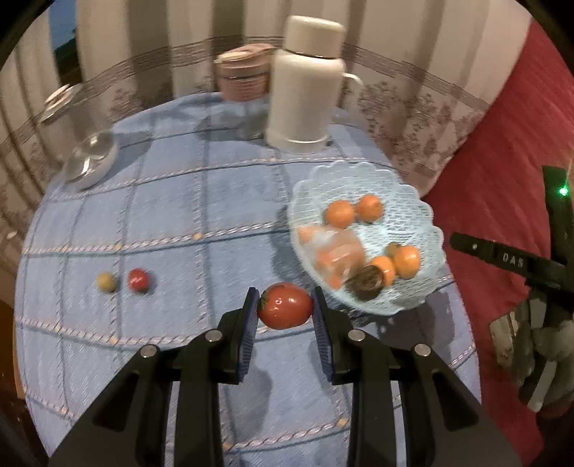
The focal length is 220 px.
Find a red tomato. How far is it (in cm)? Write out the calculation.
Position in the image: (285, 305)
Opposite edges: (285, 282), (285, 329)
Span in the image = 329 - 282 = 47 px
Real span ~ 2.5 cm
Distance from the camera = focal length * real span / span in the image = 220 * 2.5 / 47 = 11.7 cm
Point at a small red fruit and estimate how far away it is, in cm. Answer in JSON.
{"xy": [138, 279], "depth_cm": 21.6}
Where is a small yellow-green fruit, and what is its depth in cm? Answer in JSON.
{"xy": [107, 282], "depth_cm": 20.8}
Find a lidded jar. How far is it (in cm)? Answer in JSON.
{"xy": [244, 72], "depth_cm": 26.0}
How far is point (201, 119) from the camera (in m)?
0.405
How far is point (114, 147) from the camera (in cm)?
31.9
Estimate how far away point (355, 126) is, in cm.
46.7
